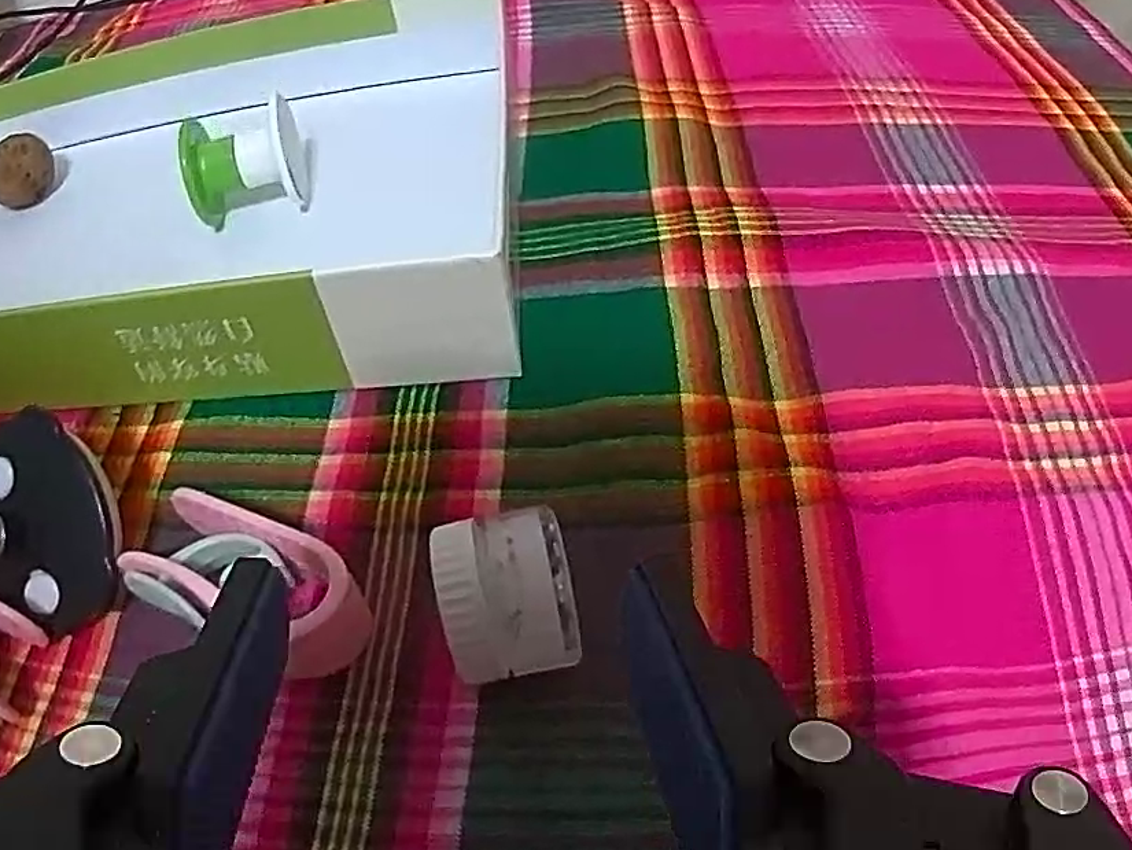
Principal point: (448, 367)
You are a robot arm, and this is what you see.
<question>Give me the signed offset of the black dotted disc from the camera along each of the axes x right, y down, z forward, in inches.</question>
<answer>(-3.2, 1.2, 6.0)</answer>
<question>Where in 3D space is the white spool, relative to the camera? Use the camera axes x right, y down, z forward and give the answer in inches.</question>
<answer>(0.4, 1.3, 4.9)</answer>
